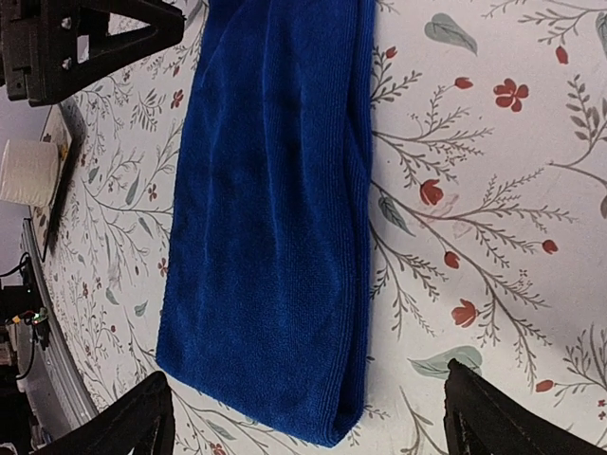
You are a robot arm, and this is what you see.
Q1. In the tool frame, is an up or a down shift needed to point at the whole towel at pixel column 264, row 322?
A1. down

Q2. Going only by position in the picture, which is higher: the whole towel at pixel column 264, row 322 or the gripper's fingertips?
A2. the whole towel at pixel column 264, row 322

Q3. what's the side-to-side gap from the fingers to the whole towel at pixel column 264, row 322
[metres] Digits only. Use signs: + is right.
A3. -0.023

